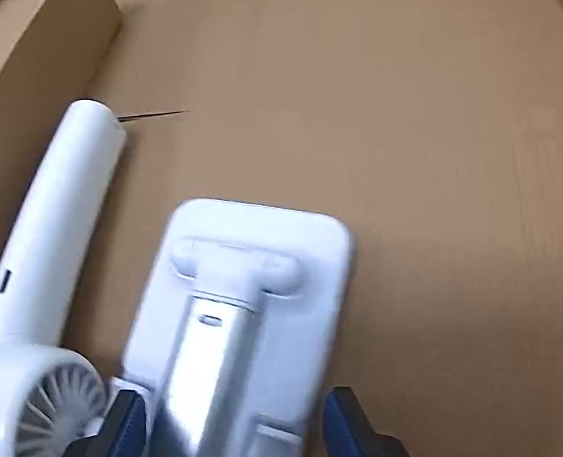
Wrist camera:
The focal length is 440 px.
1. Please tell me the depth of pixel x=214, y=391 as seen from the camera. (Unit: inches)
It's roughly 4.8 in from the lens.
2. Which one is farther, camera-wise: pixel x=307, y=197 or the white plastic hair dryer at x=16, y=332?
That would be pixel x=307, y=197.
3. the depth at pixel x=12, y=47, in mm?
It's roughly 178 mm from the lens.
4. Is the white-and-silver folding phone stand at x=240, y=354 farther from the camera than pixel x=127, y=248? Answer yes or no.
no
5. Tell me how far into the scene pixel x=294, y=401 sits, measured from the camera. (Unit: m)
I'd say 0.127 m.
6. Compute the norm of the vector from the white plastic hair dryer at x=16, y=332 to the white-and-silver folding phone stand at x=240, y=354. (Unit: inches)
roughly 3.3 in
